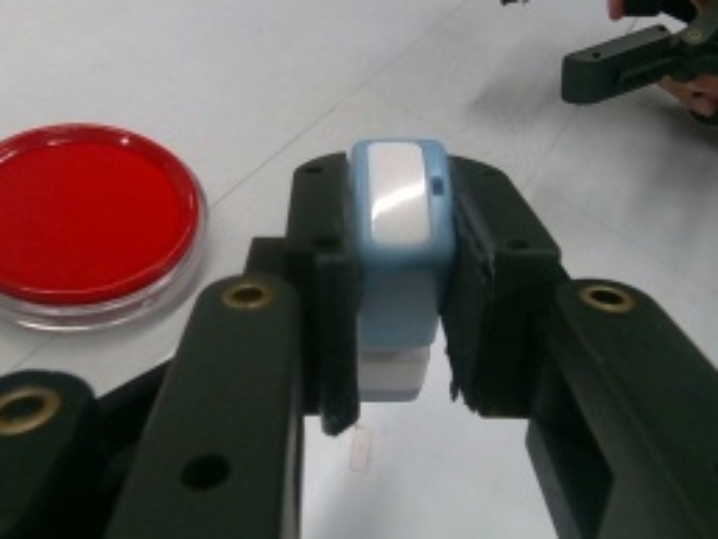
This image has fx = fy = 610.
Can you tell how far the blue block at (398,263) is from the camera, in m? 0.098
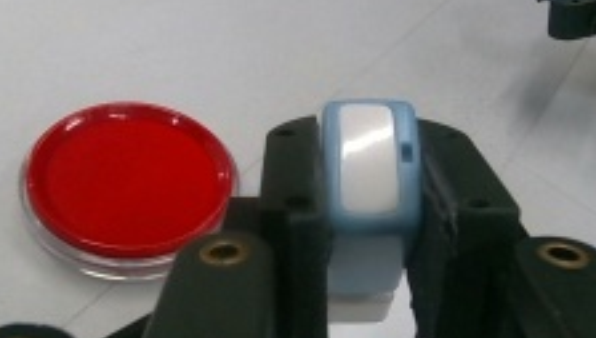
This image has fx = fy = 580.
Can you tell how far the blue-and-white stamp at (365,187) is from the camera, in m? 0.098
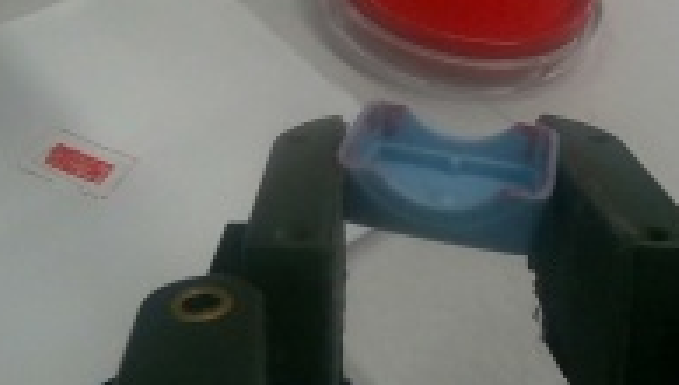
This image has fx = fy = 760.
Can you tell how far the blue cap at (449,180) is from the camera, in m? 0.082
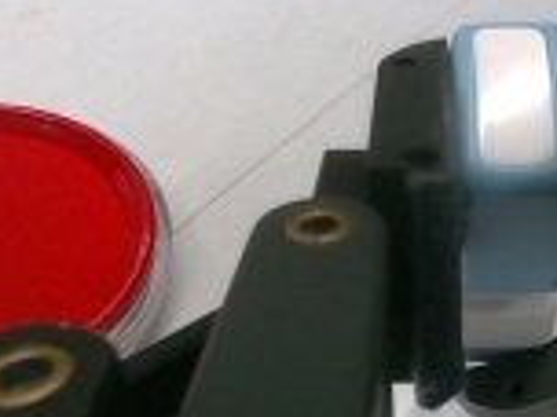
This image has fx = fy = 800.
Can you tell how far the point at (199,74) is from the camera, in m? 0.247
